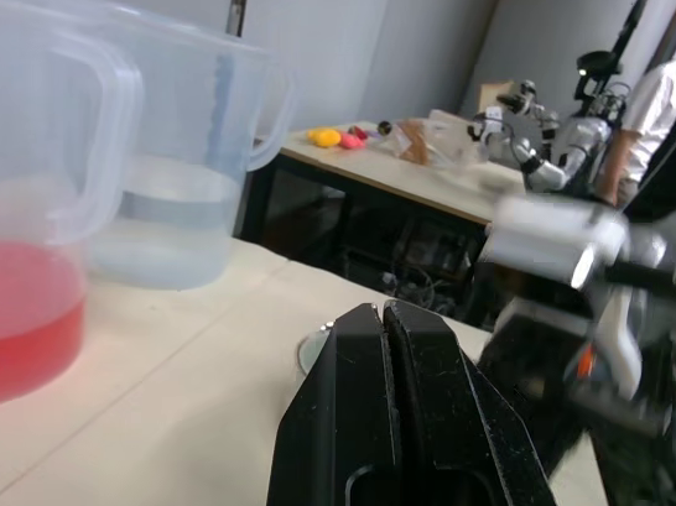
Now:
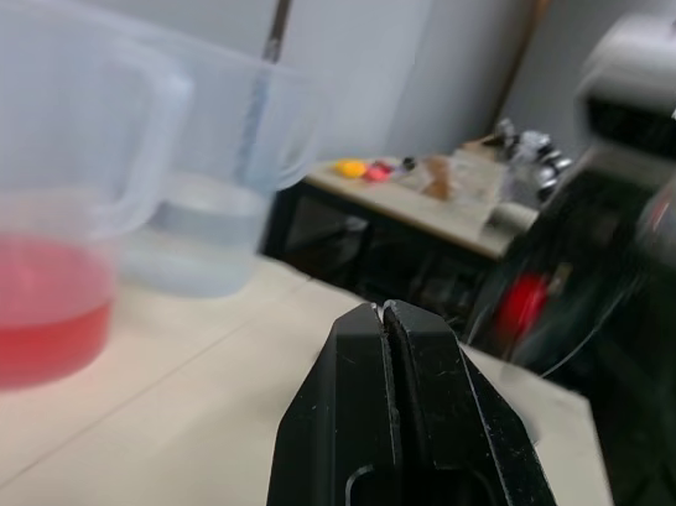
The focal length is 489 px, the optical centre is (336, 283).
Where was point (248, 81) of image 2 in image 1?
[209, 58]
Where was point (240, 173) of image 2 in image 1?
[210, 158]
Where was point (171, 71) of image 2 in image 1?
[121, 59]
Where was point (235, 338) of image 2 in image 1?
[217, 327]
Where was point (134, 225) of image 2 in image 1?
[98, 226]
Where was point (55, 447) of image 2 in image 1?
[38, 460]
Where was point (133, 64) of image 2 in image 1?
[79, 54]
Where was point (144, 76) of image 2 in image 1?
[92, 66]
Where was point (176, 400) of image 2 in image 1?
[160, 398]
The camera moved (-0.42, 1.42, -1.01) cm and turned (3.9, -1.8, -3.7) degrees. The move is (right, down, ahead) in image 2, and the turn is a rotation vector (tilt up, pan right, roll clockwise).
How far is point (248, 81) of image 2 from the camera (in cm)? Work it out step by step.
In image 1: (209, 58)
Lens distortion: small
Without the rotation = (209, 58) rotated by (-3.9, 1.8, 3.7) degrees = (242, 92)
Shift in y = 92 - 81 = 11 px
Pixels from centre = 92 - 283 = -191 px
Depth = (focal length * move down - pixels from centre * move ahead) / shift = (489 * 1.42 - (-191) * (-1.01)) / 11 = (694.38 - 192.91) / 11 = 501.47 / 11 = 45.6 cm
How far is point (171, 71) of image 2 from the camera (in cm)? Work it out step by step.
In image 1: (121, 59)
Lens distortion: small
Without the rotation = (121, 59) rotated by (-3.9, 1.8, 3.7) degrees = (158, 88)
Shift in y = 88 - 71 = 17 px
Pixels from centre = 88 - 283 = -195 px
Depth = (focal length * move down - pixels from centre * move ahead) / shift = (489 * 1.42 - (-195) * (-1.01)) / 17 = (694.38 - 196.95) / 17 = 497.43 / 17 = 29.3 cm
